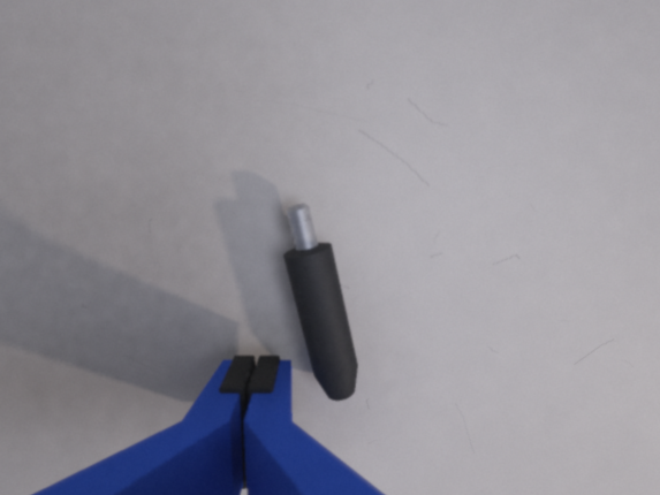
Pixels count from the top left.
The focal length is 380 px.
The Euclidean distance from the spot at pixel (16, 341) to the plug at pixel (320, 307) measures 8.4 cm.
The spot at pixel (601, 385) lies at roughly 11.0 cm from the camera.
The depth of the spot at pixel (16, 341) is 10.2 cm.
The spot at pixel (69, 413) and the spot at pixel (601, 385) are 15.4 cm apart.
